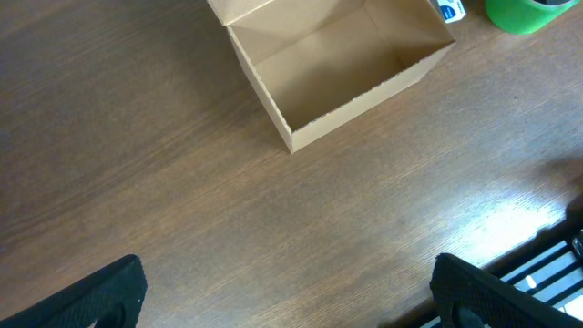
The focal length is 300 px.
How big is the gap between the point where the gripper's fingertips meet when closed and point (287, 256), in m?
0.283

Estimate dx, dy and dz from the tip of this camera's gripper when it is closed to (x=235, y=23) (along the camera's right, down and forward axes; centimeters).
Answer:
(-5.7, -17.8, 20.4)

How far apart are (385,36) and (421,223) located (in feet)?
0.817

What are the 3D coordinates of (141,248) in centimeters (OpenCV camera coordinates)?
(-19.0, 10.6, 37.1)

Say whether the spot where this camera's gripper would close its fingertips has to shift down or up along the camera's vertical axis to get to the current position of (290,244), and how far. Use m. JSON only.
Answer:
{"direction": "down", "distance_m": 0.066}

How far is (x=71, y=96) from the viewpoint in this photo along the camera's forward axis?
1.303 feet

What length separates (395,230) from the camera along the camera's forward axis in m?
0.368

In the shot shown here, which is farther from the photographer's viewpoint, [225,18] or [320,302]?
[320,302]

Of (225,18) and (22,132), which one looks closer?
(225,18)

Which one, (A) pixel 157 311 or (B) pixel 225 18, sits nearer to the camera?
(B) pixel 225 18

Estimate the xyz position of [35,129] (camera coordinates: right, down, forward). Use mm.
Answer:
(-345, -47, 392)

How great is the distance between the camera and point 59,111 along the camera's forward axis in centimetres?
39.5

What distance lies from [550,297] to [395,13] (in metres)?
0.380

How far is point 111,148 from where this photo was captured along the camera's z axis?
387 millimetres

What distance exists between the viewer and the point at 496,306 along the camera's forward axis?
0.067 m

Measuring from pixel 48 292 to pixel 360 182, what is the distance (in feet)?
1.360

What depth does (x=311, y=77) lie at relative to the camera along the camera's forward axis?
393 mm

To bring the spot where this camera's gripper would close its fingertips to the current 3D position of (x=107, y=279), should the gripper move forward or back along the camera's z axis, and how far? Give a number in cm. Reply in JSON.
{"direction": "back", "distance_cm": 1.9}

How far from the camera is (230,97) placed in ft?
1.287

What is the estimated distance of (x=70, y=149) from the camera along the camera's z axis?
0.388 meters

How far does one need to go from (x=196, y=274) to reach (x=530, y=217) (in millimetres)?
424

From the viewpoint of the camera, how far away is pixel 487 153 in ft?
1.237

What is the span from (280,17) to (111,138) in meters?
0.267

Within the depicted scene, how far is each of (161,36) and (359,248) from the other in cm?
38.6

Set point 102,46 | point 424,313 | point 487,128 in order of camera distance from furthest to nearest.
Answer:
point 102,46 > point 487,128 > point 424,313

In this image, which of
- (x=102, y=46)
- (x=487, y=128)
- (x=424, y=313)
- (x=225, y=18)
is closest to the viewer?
(x=225, y=18)

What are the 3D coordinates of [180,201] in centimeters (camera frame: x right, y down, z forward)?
(-14.2, 4.7, 37.7)
